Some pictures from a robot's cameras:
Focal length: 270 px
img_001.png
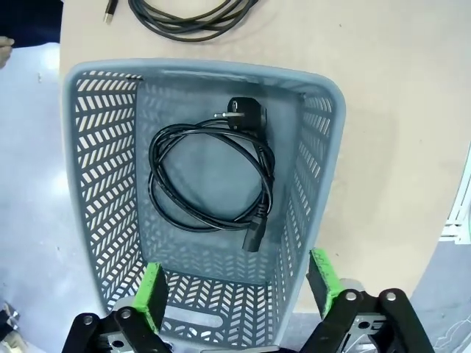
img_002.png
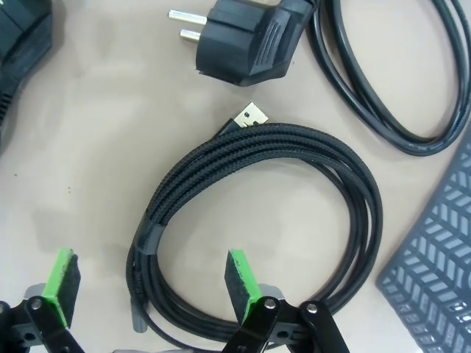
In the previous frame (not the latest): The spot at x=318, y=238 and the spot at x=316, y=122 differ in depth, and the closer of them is the spot at x=316, y=122.
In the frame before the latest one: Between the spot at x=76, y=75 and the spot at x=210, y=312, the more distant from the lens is the spot at x=210, y=312.
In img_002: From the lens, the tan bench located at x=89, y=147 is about 5 in away.
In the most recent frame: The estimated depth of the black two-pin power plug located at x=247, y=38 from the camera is 3 in.
